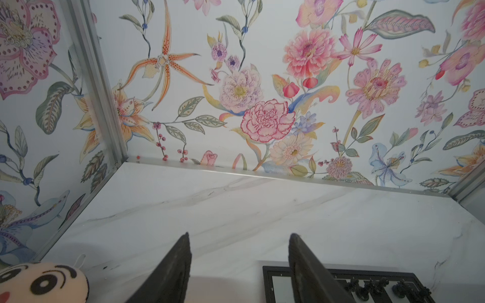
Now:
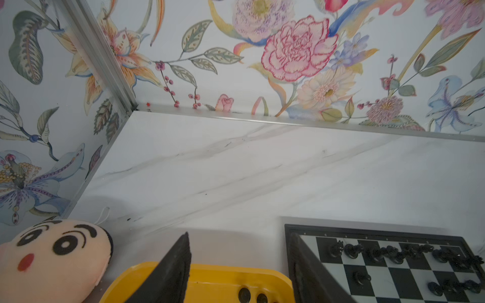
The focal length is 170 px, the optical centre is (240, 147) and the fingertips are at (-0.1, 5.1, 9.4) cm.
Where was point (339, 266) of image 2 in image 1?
out of view
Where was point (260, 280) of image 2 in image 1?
out of view
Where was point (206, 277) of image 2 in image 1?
out of view
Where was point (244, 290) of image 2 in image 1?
out of view
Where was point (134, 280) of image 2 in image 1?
out of view
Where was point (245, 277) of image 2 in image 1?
out of view
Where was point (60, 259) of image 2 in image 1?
[36, 298]
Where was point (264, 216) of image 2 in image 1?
[242, 261]
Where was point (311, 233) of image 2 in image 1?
[287, 274]
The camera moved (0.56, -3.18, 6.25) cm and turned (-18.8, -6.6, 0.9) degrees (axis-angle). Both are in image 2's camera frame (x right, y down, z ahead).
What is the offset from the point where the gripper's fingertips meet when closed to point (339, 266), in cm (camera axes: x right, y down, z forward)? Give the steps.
In image 1: out of view, so can't triangulate
Depth by eye ≈ 26.4 cm
Right of the camera ≈ 15.4 cm
Down from the camera ≈ 17.3 cm
Offset = (right, down, depth) - fingertips = (15.4, 17.3, 26.4) - (-0.1, 5.1, 9.4) = (15.5, 12.2, 17.0) cm
If I closed now, would that point be between the fingertips? no
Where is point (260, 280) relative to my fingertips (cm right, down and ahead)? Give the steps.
In image 1: out of view, so can't triangulate
Depth by eye ≈ 23.7 cm
Right of the camera ≈ 2.8 cm
Down from the camera ≈ 17.3 cm
Offset = (right, down, depth) - fingertips = (2.8, 17.3, 23.7) - (-0.1, 5.1, 9.4) = (2.9, 12.2, 14.3) cm
If I closed now, would that point be between the fingertips? no
